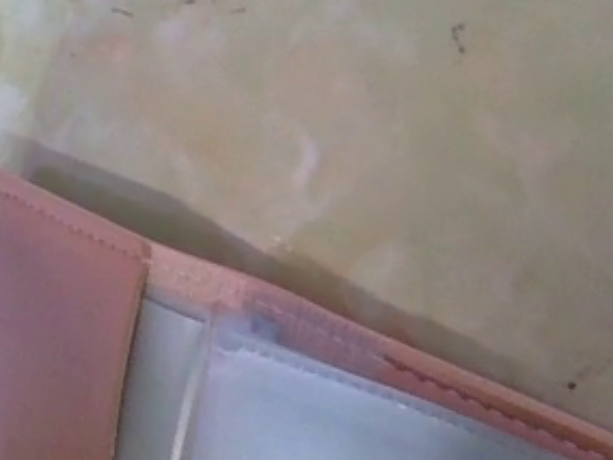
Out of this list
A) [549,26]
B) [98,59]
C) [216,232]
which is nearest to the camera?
[549,26]

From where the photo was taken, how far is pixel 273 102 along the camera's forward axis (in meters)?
0.122

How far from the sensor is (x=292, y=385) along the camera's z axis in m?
0.115

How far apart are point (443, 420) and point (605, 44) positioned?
0.153 feet

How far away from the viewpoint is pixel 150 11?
0.141 meters

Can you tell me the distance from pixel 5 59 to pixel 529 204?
0.117 m

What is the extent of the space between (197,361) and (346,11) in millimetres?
55

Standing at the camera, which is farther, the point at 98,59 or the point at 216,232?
the point at 98,59

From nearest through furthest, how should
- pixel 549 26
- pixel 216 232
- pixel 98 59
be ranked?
pixel 549 26, pixel 216 232, pixel 98 59

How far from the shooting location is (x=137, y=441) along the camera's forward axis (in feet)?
0.453

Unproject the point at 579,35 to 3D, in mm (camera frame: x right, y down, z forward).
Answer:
(30, -21, 90)

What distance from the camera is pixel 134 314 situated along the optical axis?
0.137 meters

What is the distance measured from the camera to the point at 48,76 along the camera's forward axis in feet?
0.528

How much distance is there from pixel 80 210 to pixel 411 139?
0.220ft

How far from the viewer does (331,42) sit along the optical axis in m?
0.115

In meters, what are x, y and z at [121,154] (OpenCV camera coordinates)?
(-0.031, -0.013, 0.146)

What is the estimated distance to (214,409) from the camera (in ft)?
0.410

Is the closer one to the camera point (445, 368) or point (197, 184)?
point (445, 368)

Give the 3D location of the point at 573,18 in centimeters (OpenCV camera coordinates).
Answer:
(2.9, -2.3, 9.1)

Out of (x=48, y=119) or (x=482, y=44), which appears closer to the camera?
(x=482, y=44)

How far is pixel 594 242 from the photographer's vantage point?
0.089 m
